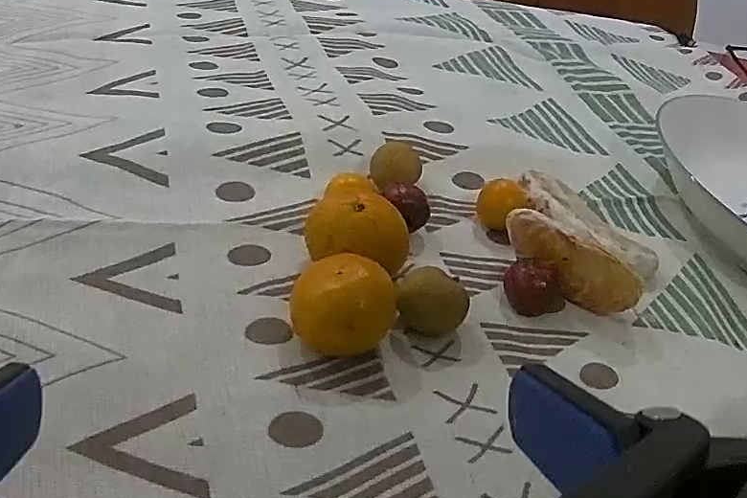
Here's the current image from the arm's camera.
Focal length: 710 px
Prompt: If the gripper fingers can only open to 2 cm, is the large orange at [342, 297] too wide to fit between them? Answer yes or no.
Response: yes

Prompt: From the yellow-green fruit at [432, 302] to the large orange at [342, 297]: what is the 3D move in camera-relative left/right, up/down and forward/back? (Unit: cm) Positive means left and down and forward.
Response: (+3.6, -0.5, -1.9)

